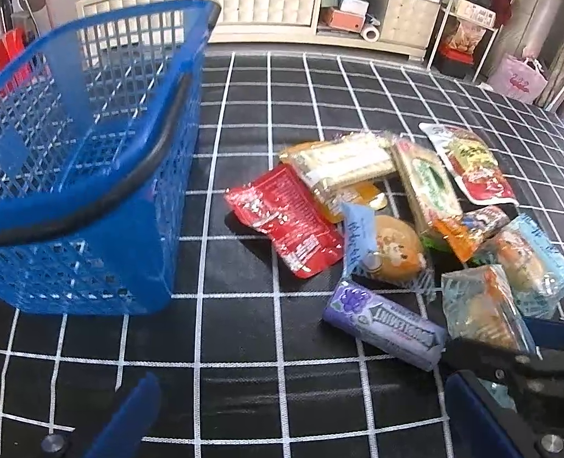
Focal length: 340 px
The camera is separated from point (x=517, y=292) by 197 millimeters.
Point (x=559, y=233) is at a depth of 272 millimeters.
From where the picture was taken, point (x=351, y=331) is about 187 millimeters away.
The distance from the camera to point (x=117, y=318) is 192 millimeters.
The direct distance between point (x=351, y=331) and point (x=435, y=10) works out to 1698 millimeters.
